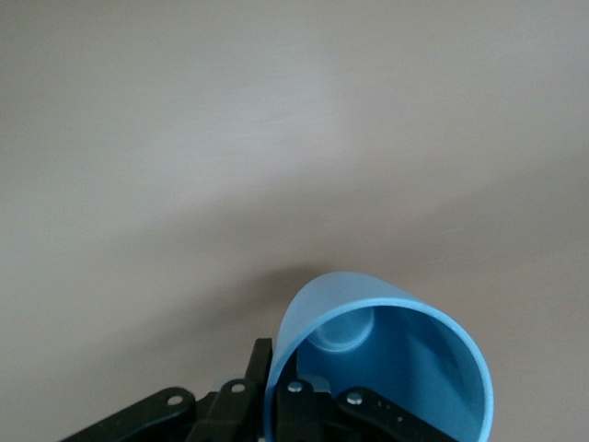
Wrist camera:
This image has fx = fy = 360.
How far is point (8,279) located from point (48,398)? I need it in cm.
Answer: It comes to 10.3 centimeters.
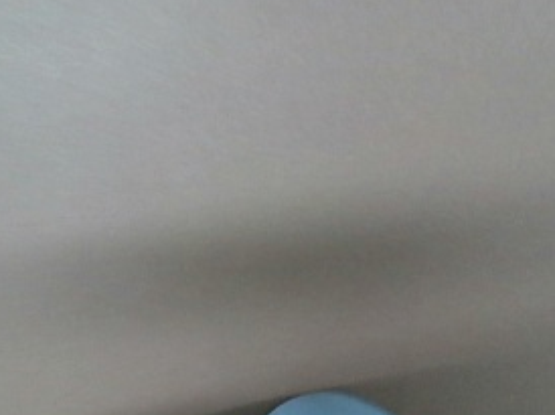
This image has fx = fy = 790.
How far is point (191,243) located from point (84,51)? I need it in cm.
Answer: It comes to 7.2 centimeters.
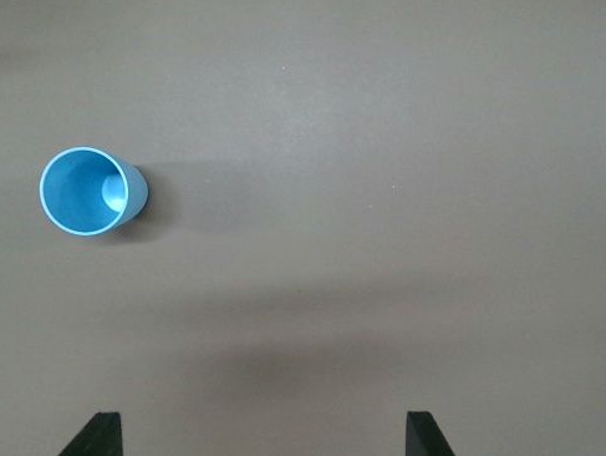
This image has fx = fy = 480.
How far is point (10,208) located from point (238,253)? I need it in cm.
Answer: It comes to 25.6 centimeters.
